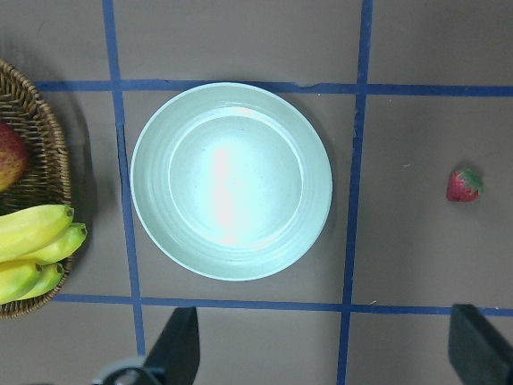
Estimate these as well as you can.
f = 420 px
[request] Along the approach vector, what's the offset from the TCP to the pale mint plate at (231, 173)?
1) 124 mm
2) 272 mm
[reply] 2
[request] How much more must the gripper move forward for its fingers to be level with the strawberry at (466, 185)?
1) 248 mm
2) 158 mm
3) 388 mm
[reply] 1
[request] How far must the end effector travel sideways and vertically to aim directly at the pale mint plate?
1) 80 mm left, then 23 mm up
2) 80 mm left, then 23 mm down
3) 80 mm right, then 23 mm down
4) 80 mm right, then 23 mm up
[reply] 1
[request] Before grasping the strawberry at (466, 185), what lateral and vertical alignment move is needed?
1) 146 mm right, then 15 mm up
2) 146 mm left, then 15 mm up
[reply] 1
